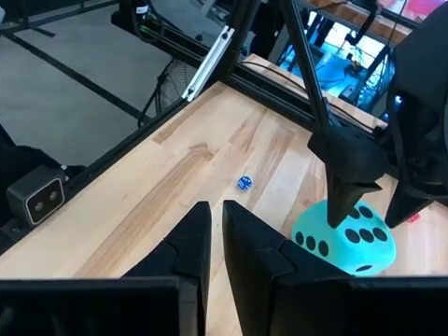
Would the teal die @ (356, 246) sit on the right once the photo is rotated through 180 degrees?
no
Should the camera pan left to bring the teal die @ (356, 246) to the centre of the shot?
no
